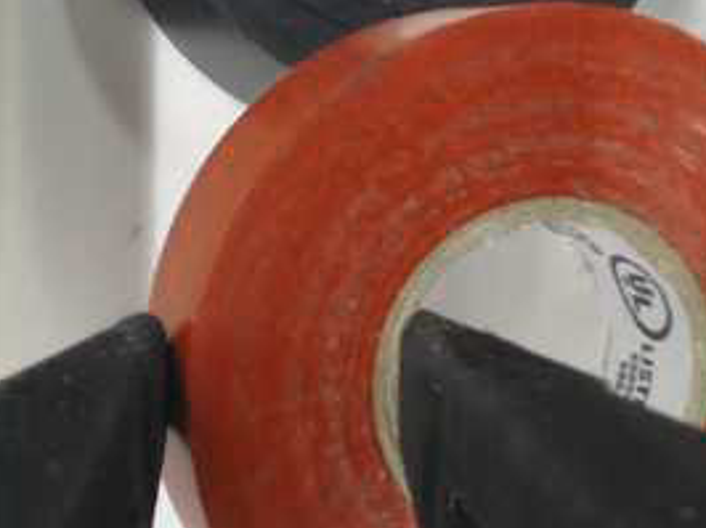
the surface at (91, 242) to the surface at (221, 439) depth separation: 5.6 cm.
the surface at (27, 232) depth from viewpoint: 20.6 cm.
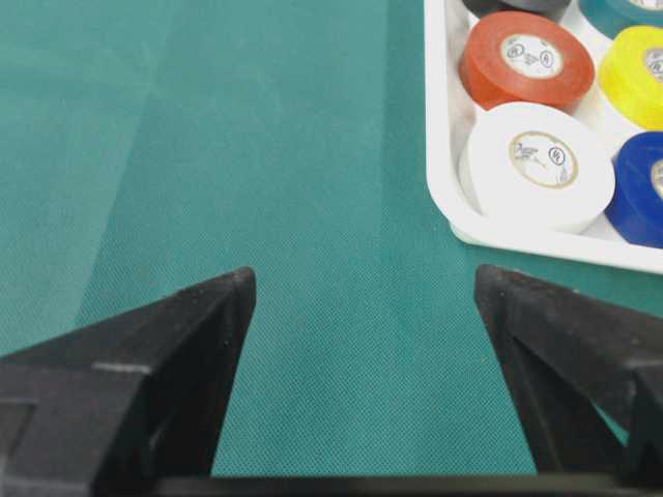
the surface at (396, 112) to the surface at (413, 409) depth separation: 8.6 cm.
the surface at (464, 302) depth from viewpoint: 30.9 cm.
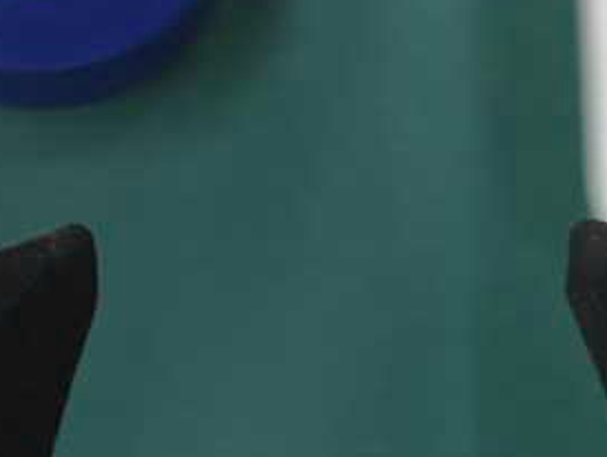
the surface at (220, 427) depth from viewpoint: 26.0 cm.
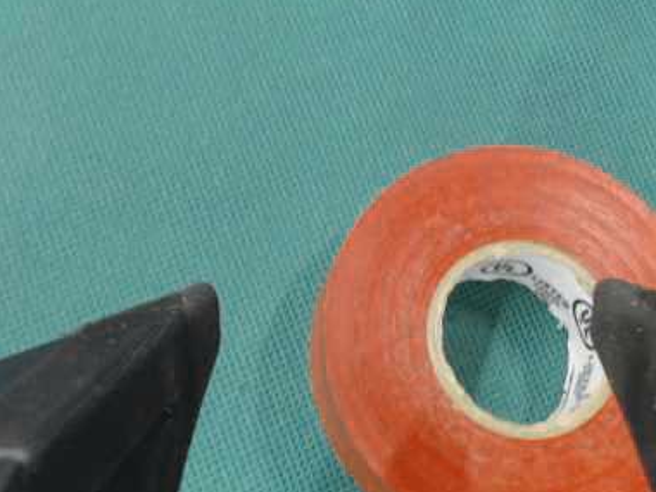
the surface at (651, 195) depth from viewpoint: 23.5 cm.
